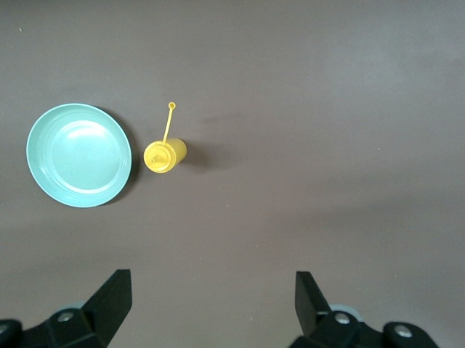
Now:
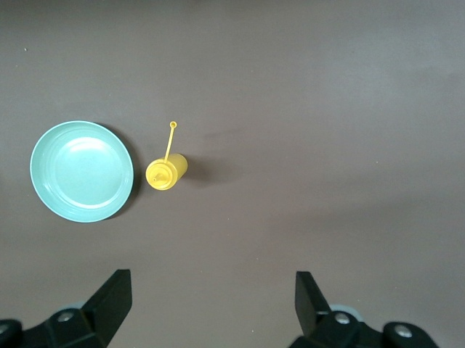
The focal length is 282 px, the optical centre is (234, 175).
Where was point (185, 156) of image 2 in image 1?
[184, 140]
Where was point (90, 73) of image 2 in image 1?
[87, 55]
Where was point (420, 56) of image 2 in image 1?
[425, 39]
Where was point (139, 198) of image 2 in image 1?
[138, 183]
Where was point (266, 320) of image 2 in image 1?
[264, 307]
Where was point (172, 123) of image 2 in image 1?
[171, 104]
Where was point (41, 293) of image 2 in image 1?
[39, 278]
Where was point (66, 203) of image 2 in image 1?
[63, 187]
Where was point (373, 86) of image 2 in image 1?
[376, 71]
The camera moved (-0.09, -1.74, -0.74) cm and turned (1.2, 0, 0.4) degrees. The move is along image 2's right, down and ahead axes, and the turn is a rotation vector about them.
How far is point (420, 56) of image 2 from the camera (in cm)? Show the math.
Same point in image 1: (425, 39)
Lens distortion: small
Corrected for the turn = (425, 39) rotated by (-1.2, 0, -0.4) degrees = (422, 45)
Disparity in y = 45 - 56 = -11 px
Pixels from centre = 45 - 175 = -130 px
Depth = (focal length * move down - pixels from centre * move ahead) / disparity = (282 * (-1.74) - (-130) * (-0.74)) / (-11) = (-490.68 - 96.2) / (-11) = -586.88 / (-11) = 53.4 cm
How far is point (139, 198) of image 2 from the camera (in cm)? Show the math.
Same point in image 1: (138, 183)
Lens distortion: small
Corrected for the turn = (138, 183) rotated by (-1.2, 0, -0.4) degrees = (138, 190)
Disparity in y = 190 - 198 = -8 px, too small to triangulate
Depth by eye: about 57.4 cm
